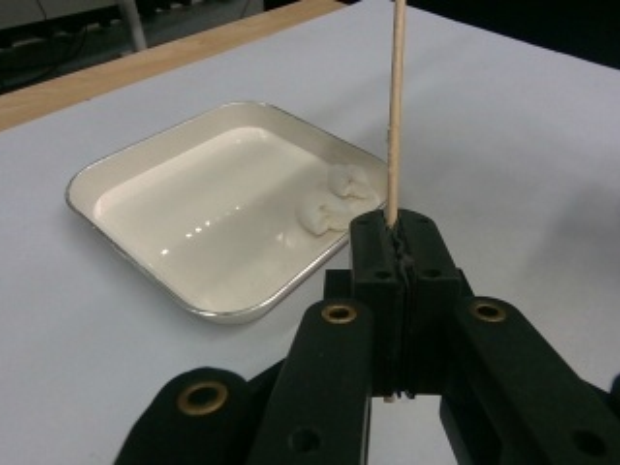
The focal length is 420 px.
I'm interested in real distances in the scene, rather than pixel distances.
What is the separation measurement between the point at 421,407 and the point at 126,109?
0.306 meters

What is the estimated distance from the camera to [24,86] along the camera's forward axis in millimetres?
1642

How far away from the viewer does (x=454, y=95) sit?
0.370 metres

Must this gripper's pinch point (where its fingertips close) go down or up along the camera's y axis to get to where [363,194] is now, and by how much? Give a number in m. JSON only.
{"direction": "up", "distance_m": 0.031}

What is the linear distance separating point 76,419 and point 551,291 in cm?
23.2

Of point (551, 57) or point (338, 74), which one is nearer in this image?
point (338, 74)

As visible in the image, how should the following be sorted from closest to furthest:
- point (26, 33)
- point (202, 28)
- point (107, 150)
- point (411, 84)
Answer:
point (107, 150)
point (411, 84)
point (26, 33)
point (202, 28)

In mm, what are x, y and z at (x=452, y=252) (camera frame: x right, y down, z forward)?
(83, 12, 238)

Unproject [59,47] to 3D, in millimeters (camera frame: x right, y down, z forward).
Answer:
(-1053, -784, 1875)

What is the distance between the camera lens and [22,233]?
24.9 centimetres

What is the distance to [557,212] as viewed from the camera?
0.262 meters

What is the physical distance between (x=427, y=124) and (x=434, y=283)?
28.7 cm

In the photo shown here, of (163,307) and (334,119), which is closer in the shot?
(163,307)

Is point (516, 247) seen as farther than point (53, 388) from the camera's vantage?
Yes

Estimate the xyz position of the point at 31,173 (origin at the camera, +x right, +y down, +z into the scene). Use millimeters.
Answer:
(-177, -38, 286)

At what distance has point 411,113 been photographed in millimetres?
347

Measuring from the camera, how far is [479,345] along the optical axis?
0.062 metres

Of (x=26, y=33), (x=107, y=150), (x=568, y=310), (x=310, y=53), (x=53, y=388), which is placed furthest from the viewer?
(x=26, y=33)

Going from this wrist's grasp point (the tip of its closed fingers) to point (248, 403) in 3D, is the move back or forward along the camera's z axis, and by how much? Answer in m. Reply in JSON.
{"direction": "back", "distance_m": 0.054}

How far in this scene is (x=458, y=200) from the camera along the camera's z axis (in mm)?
270

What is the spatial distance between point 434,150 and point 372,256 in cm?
24.8

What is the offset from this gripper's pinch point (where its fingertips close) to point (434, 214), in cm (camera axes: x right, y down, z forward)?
(5.9, -1.9, 14.8)

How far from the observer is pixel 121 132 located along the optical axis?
1.051ft

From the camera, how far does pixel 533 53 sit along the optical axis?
44.1 centimetres

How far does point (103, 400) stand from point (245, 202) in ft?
0.424

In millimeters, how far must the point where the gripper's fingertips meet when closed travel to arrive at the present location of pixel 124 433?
132

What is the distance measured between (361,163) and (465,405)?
220 millimetres
